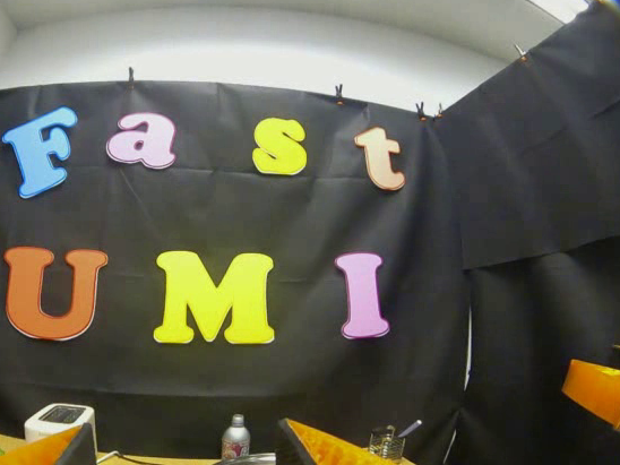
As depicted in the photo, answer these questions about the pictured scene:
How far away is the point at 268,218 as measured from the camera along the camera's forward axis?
1109mm

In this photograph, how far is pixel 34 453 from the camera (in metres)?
0.076

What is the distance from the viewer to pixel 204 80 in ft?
4.102

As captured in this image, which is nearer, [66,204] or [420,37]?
[66,204]

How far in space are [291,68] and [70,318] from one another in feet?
5.402

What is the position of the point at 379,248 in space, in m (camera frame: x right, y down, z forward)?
(0.232, 0.054, 1.179)

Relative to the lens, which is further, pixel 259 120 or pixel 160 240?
pixel 259 120

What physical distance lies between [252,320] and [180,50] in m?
1.542

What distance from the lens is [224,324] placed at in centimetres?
94.8

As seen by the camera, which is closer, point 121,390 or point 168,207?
point 121,390

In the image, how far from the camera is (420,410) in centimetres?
97.1

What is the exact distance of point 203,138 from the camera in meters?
1.118

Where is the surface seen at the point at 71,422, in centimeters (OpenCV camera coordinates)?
(-43.1, 41.7, 48.8)

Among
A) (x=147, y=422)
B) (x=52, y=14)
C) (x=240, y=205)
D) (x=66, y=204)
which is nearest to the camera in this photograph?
(x=147, y=422)

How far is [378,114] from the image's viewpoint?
1464mm

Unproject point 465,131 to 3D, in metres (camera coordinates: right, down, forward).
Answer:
(0.693, -0.486, 1.399)

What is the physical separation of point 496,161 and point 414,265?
0.575 meters

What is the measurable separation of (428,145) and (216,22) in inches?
54.84

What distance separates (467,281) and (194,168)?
40.20 inches

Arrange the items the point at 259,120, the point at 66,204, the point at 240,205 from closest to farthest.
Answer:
the point at 66,204, the point at 240,205, the point at 259,120

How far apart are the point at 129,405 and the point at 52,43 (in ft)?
6.622

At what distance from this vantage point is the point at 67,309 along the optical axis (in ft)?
2.531

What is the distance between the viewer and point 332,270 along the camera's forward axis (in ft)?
3.644
